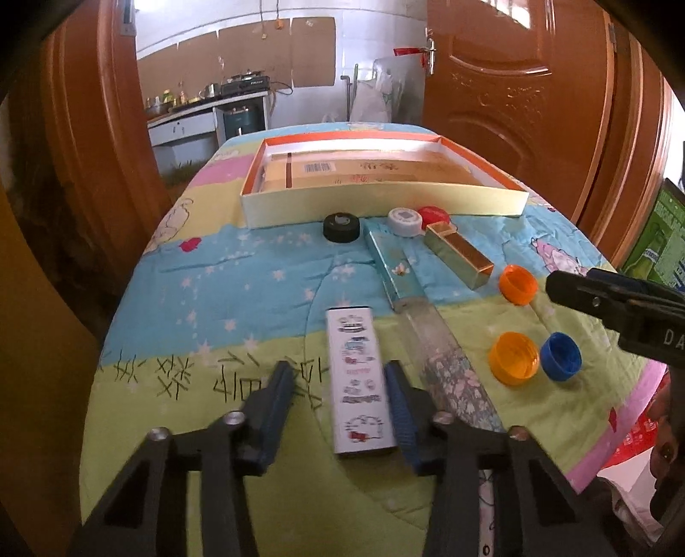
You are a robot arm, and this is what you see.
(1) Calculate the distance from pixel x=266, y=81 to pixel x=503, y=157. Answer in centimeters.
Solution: Just about 139.2 centimeters.
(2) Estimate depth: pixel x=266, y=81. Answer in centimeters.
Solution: Somewhere near 113.0 centimeters.
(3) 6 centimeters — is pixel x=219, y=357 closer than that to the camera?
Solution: no
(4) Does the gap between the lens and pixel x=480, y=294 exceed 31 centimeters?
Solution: no
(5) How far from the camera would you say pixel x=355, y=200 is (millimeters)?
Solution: Depth: 212 millimeters.
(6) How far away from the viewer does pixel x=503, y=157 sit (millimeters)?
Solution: Approximately 604 millimeters.
